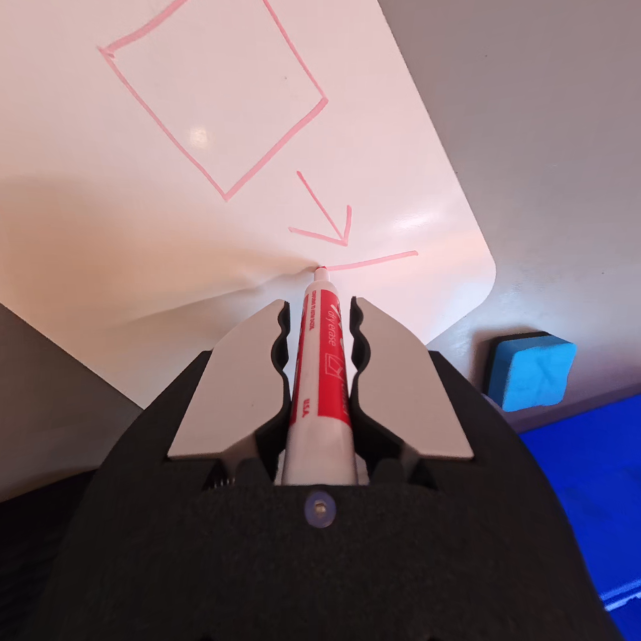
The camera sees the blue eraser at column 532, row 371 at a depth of 19 centimeters.
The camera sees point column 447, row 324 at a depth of 18 centimeters.
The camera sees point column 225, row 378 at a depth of 8 centimeters.
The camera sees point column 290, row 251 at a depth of 15 centimeters.
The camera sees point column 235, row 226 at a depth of 14 centimeters.
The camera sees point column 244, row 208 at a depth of 14 centimeters.
